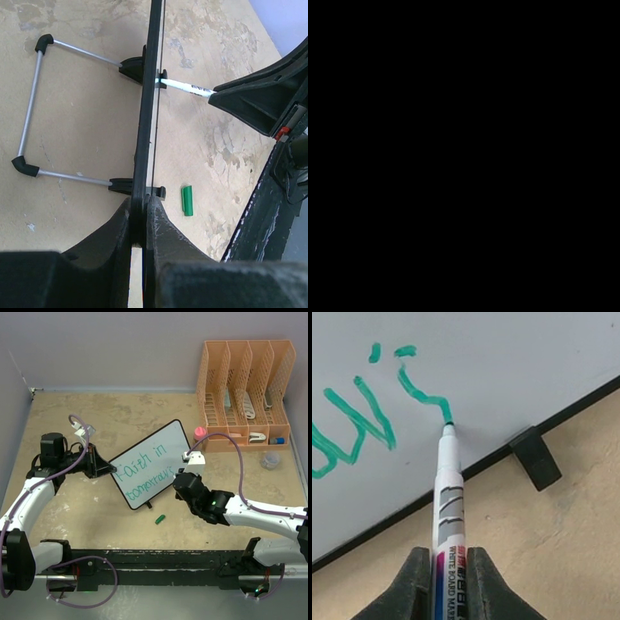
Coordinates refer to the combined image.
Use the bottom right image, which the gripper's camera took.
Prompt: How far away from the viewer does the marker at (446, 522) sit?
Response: 152 millimeters.

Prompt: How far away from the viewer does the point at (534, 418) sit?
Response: 202 millimeters.

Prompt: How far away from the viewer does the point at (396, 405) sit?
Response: 182 millimeters.

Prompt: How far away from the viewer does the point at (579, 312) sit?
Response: 176 millimeters.

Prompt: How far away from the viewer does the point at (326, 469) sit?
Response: 189 millimeters.

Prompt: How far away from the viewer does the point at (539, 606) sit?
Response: 227 millimeters.

